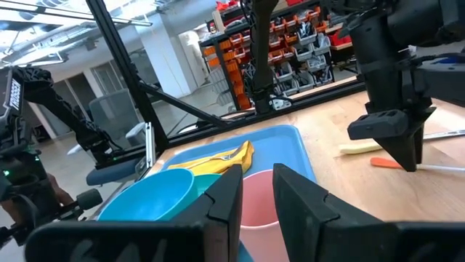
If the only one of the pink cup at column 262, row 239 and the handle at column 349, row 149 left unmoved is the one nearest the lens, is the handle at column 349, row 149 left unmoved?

No.

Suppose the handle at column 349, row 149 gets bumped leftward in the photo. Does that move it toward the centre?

Yes.

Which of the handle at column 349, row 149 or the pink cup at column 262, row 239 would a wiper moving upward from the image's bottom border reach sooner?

The pink cup.

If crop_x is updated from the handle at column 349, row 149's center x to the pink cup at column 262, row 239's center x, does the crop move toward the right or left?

Left.

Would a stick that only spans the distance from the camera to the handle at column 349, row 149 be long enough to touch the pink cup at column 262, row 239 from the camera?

Yes.

